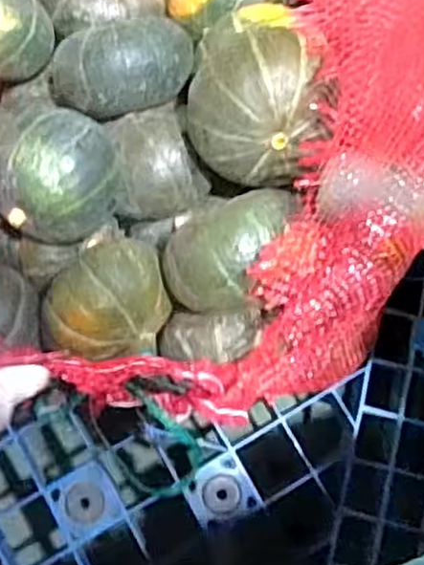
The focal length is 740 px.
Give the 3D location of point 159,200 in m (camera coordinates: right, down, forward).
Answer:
(-0.036, -0.056, 0.495)

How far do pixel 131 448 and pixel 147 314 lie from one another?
31.5cm

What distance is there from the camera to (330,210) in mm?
433

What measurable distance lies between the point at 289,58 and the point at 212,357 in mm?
200

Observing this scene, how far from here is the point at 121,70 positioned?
0.47 m

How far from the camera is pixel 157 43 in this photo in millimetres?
478

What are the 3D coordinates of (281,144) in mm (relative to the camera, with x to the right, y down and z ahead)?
(42, -83, 444)

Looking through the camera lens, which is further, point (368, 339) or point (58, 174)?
point (368, 339)

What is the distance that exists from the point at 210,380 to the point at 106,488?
0.20 m

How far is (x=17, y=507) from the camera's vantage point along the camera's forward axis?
0.74 m

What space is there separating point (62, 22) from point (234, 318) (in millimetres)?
257

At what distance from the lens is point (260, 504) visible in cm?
63.4

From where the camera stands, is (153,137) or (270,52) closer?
(270,52)

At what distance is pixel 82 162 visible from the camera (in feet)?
1.44

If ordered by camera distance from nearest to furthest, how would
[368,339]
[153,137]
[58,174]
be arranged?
[58,174]
[153,137]
[368,339]

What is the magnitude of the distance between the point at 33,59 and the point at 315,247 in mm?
248

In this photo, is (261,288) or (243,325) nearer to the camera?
(261,288)

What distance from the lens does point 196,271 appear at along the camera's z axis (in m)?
0.45

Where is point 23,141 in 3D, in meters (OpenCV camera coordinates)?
(-0.112, -0.084, 0.429)

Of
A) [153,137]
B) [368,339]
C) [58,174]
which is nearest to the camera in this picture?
[58,174]

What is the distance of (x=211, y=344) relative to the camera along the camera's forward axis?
50.5 cm

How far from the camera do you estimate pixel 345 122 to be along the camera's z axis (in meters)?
0.42

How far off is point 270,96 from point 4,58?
0.20 m
